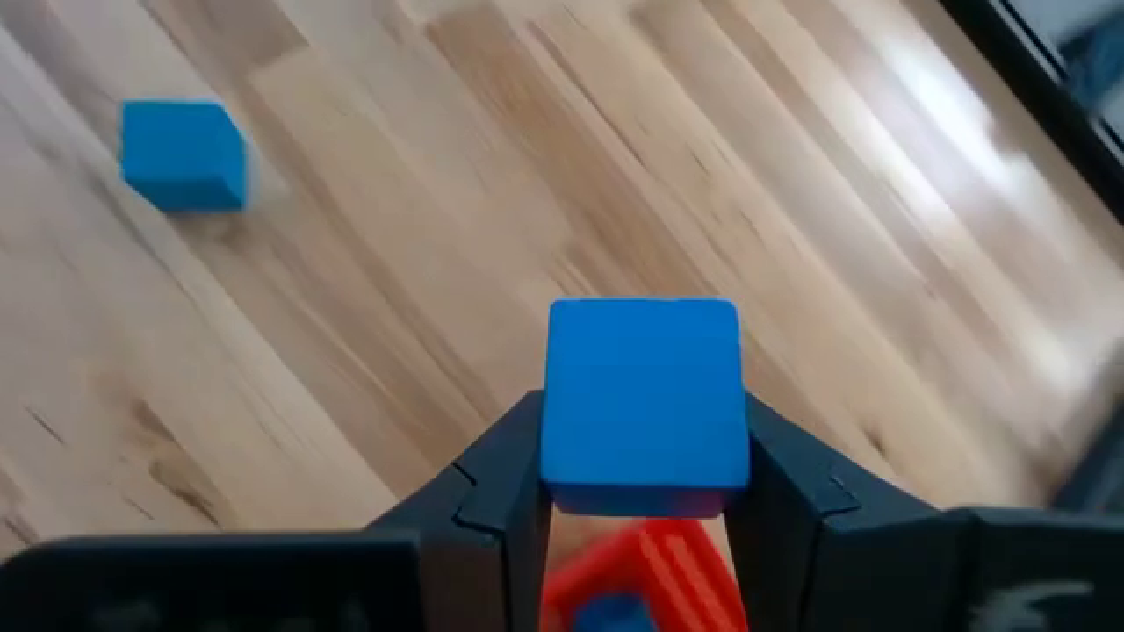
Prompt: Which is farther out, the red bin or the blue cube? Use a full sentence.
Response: Of the red bin and the blue cube, the one with the larger depth is the red bin.

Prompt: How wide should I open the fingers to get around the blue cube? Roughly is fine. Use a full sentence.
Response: The physical width of the blue cube comes out to 3 centimetres.

